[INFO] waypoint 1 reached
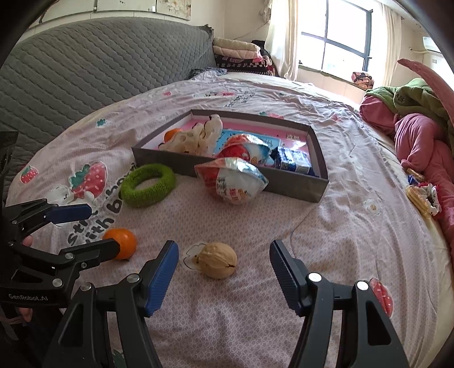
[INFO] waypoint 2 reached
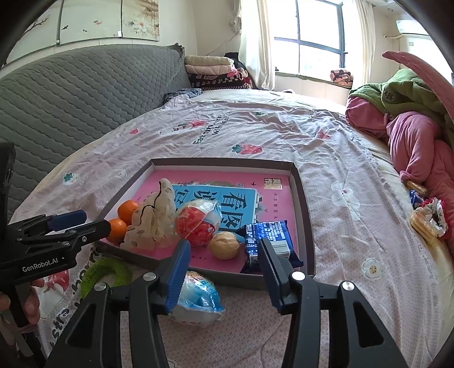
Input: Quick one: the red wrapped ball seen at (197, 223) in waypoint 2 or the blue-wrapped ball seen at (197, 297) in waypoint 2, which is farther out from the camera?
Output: the red wrapped ball
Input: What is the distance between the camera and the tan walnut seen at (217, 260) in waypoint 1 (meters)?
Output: approximately 0.137 metres
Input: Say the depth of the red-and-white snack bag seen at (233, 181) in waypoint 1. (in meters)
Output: approximately 0.171 metres
